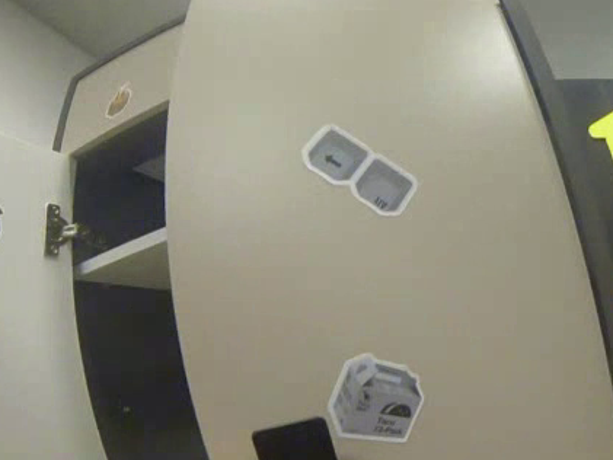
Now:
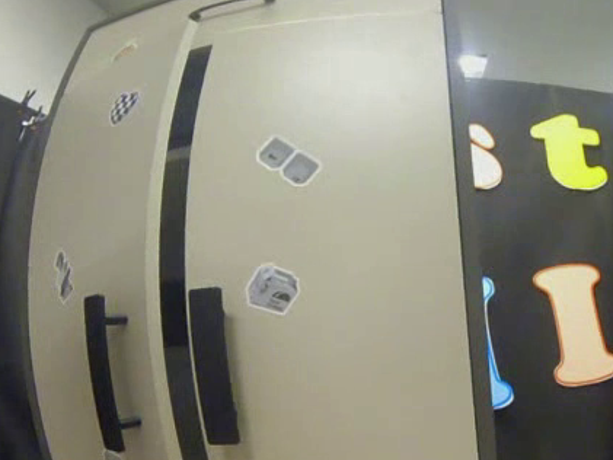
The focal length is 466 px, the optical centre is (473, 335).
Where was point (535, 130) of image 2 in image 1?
[593, 129]
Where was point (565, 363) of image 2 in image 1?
out of view
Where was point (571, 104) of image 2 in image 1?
out of view
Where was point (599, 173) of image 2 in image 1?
out of view
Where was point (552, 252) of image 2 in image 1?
out of view
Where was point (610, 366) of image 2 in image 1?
out of view
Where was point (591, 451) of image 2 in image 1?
out of view
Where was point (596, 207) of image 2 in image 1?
out of view
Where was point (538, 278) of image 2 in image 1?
out of view
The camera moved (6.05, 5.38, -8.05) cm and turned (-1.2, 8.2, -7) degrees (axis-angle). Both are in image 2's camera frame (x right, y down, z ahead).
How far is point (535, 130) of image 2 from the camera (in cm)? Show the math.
In image 1: (593, 129)
Lens distortion: too large to triangulate
Depth by eye ≈ 115.5 cm
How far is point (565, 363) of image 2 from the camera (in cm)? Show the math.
In image 1: out of view, so can't triangulate
Depth by eye ≈ 102.0 cm
